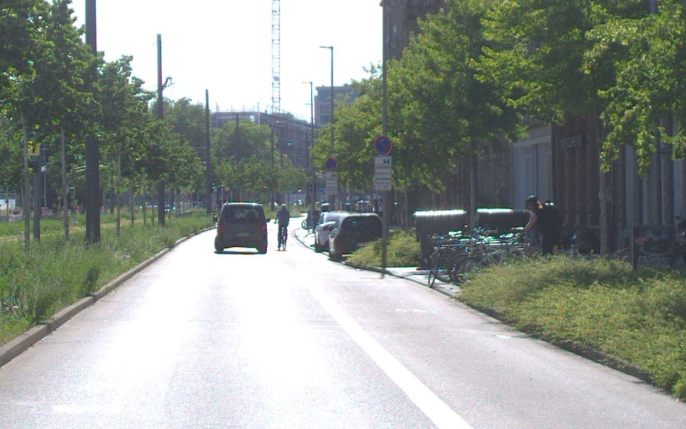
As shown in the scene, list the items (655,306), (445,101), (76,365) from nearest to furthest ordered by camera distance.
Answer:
(76,365) → (655,306) → (445,101)

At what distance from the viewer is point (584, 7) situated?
116ft

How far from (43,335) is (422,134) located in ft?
142

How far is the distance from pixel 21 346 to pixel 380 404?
18.1 feet

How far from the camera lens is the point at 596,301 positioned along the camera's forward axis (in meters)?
26.8

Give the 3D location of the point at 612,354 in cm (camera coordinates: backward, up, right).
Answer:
(-2329, -154, 297)

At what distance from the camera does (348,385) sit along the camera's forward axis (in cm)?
1900

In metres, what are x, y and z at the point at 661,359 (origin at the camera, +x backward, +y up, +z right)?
(-20.62, -1.41, 3.10)

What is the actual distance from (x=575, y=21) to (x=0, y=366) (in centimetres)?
1813

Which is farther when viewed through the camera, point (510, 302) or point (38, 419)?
point (510, 302)

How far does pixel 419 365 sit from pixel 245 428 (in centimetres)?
705

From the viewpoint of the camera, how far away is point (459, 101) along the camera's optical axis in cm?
5698

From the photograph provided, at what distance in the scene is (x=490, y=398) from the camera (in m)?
18.0

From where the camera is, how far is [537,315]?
28734 mm

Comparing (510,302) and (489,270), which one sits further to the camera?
(489,270)

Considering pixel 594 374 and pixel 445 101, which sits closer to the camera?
pixel 594 374

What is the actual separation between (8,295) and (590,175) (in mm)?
44343

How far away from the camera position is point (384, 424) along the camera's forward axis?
15.4 metres

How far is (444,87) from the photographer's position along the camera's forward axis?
188ft

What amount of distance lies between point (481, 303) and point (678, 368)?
1588cm

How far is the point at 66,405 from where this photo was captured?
16356 millimetres

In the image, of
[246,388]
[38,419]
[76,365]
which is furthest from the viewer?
[76,365]

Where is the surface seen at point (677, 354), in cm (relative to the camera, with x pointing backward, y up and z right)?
(-2036, -134, 322)
